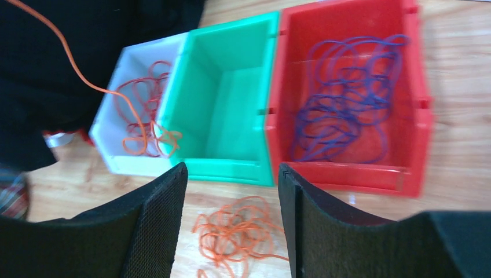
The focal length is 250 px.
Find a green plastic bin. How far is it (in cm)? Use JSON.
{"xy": [219, 95], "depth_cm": 35.5}
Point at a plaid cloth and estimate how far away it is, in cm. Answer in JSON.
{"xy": [14, 194], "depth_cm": 44.5}
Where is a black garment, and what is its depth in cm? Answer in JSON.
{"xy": [48, 101], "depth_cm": 30.4}
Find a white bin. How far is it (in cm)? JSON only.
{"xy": [140, 55], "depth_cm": 36.4}
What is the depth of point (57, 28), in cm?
31.5
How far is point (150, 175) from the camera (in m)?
0.32
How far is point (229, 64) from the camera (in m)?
0.35
